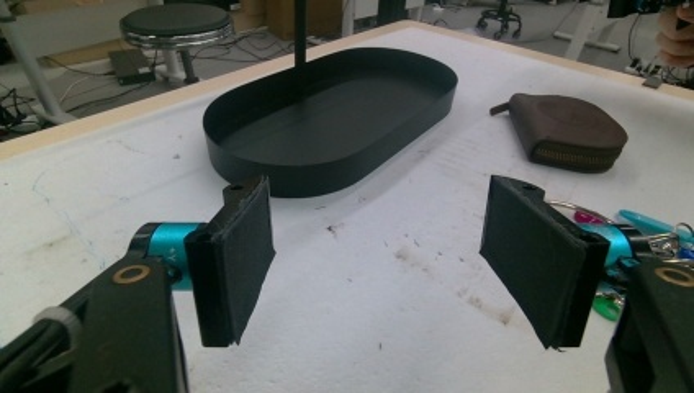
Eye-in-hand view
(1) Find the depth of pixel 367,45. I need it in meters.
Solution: 0.556 m
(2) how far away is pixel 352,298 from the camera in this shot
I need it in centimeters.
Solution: 20.3 cm
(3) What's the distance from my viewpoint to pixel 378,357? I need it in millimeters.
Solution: 178 mm
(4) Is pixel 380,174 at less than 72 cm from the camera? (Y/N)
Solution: Y
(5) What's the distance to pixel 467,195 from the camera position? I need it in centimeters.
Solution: 28.1 cm
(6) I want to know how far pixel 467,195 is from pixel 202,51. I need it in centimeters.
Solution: 245.7 cm
